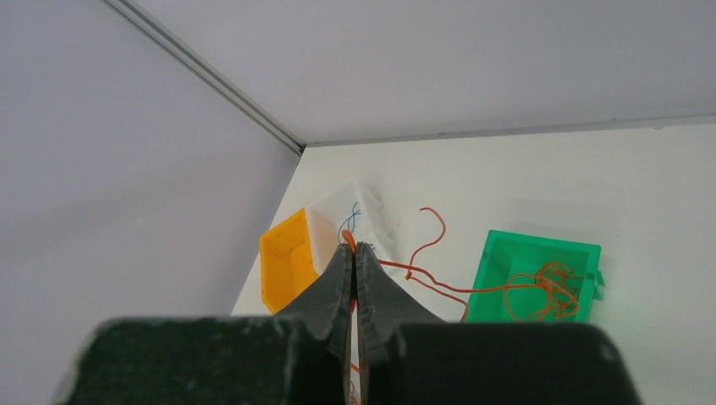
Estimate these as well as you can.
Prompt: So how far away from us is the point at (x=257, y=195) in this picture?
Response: 892 millimeters

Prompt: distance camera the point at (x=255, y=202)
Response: 888 millimeters

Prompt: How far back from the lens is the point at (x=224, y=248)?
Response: 834 millimeters

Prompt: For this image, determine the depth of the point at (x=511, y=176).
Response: 557 millimeters

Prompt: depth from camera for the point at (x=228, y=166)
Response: 831 millimeters

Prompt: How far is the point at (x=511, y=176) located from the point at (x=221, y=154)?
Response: 606 millimeters

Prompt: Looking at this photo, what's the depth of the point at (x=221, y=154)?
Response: 818 millimeters

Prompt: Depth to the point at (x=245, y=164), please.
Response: 862 millimeters

